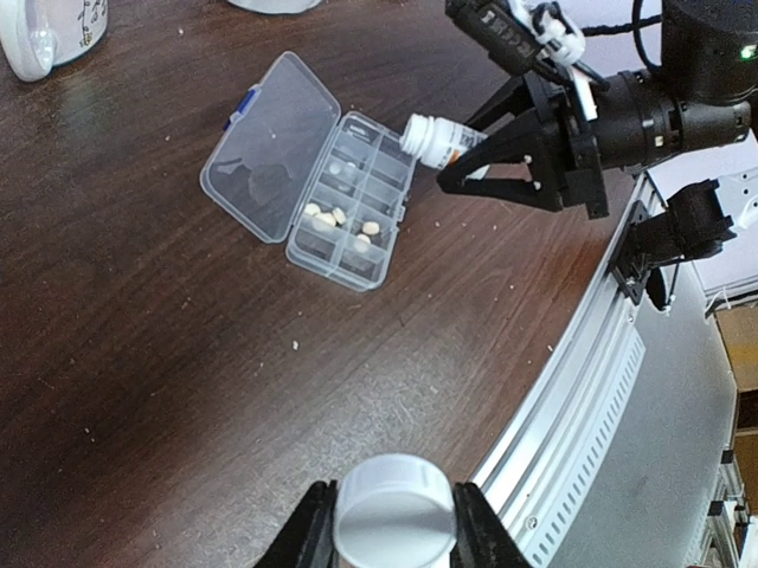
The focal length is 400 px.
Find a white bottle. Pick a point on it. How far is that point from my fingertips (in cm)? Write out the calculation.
Where the fingertips would meet: pixel (394, 502), depth ≈ 9.3 cm
White bottle: pixel (435, 141), depth ≈ 23.1 cm
Forward = object depth - fingertip depth = 23.1 - 9.3 = 13.8 cm
Right of the fingertips ≈ 2.7 cm
Down from the fingertips ≈ -14.8 cm
Distance = sqrt(forward^2 + right^2 + down^2) = sqrt(13.8^2 + 2.7^2 + (-14.8)^2) = 20.4 cm
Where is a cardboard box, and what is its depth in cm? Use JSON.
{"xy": [738, 324], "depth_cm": 58.6}
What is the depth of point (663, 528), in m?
0.38
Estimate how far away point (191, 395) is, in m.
0.20
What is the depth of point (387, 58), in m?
0.34
